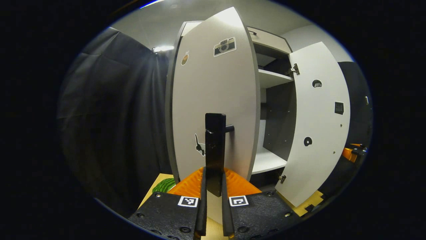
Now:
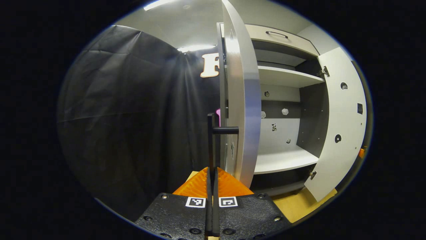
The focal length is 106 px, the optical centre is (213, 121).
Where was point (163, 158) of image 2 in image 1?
[128, 161]
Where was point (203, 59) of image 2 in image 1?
hidden
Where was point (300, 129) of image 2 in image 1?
[265, 130]
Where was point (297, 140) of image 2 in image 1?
[264, 142]
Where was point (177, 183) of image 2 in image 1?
[146, 184]
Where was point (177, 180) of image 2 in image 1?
[145, 181]
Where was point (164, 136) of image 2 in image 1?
[128, 138]
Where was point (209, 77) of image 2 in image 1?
hidden
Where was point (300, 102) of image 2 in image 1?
[266, 103]
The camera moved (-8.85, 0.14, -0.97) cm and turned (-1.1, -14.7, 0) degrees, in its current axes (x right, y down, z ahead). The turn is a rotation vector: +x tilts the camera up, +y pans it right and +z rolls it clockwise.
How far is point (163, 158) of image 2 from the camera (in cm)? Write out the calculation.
In image 1: (128, 161)
Lens distortion: too large to triangulate
Depth by eye ≈ 72.3 cm
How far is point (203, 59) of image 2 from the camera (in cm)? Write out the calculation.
In image 1: hidden, so can't triangulate
Depth by eye ≈ 105.1 cm
